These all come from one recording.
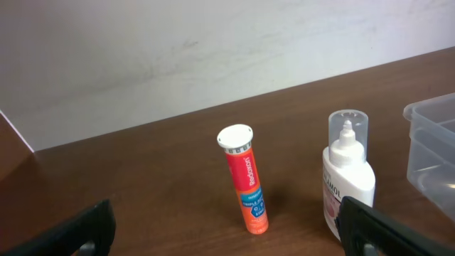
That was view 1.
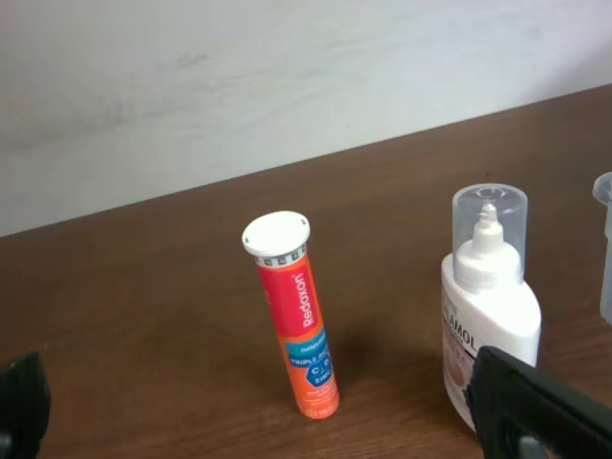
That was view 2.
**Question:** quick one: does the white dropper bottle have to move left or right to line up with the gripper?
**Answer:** Left.

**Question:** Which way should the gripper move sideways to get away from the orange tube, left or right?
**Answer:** Left.

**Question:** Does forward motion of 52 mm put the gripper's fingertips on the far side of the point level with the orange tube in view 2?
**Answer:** No.

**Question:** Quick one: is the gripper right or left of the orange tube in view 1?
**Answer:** Left.

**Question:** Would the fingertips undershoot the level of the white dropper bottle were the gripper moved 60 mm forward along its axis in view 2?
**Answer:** Yes.

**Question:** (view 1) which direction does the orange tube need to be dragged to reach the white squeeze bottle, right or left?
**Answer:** Right.

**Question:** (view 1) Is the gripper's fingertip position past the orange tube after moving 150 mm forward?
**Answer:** Yes.

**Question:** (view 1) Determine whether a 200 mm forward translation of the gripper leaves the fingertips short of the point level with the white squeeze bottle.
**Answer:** No.

